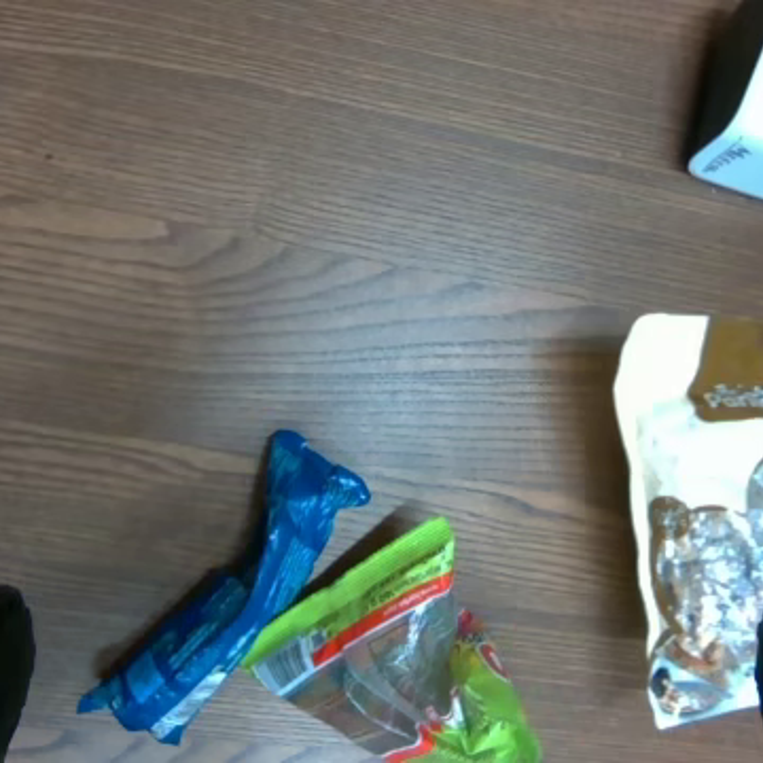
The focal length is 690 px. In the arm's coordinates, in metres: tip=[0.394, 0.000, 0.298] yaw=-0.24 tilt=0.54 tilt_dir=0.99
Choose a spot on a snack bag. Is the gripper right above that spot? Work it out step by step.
Snack bag: at (374, 655)
Where the gripper would land: (283, 471)
Offset right in the image ~ 0.045 m
Offset up in the image ~ -0.091 m
Image right, in the arm's axes = (cos(yaw), sin(yaw)) = (cos(-0.24), sin(-0.24)) = (0.971, -0.238)
Image up, in the arm's axes = (-sin(yaw), cos(yaw)) = (0.238, 0.971)
Move = offset right * image right + offset up * image up = 0.045 * (0.971, -0.238) + (-0.091) * (0.238, 0.971) = (0.022, -0.099) m
Target = tip + move = (0.394, 0.000) + (0.022, -0.099) = (0.416, -0.099) m
Distance to move = sqrt(0.022**2 + (-0.099)**2) = 0.101 m
Lined up (within 0.02 m)? 0.101 >= 0.02, so no
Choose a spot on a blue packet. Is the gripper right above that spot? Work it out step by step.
Blue packet: at (162, 685)
Where the gripper would land: (283, 471)
Offset right in the image ~ -0.060 m
Offset up in the image ~ -0.105 m
Image right, in the arm's axes = (cos(yaw), sin(yaw)) = (cos(-0.24), sin(-0.24)) = (0.971, -0.238)
Image up, in the arm's axes = (-sin(yaw), cos(yaw)) = (0.238, 0.971)
Move = offset right * image right + offset up * image up = -0.060 * (0.971, -0.238) + (-0.105) * (0.238, 0.971) = (-0.083, -0.088) m
Target = tip + move = (0.394, 0.000) + (-0.083, -0.088) = (0.311, -0.088) m
Distance to move = sqrt((-0.083)**2 + (-0.088)**2) = 0.121 m
Lined up (within 0.02 m)? 0.121 >= 0.02, so no
